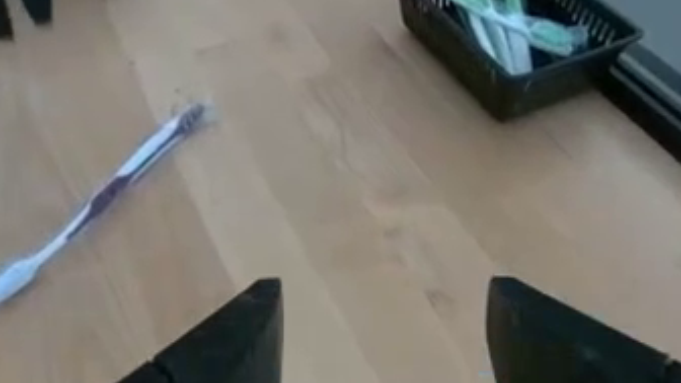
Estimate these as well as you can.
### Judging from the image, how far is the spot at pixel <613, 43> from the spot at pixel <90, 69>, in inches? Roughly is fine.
Approx. 15 inches.

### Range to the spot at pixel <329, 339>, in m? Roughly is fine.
Approx. 0.34 metres.

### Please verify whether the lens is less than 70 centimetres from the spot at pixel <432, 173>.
Yes.

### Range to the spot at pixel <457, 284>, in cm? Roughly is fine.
Approx. 37 centimetres.

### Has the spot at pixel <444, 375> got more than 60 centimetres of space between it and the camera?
No.

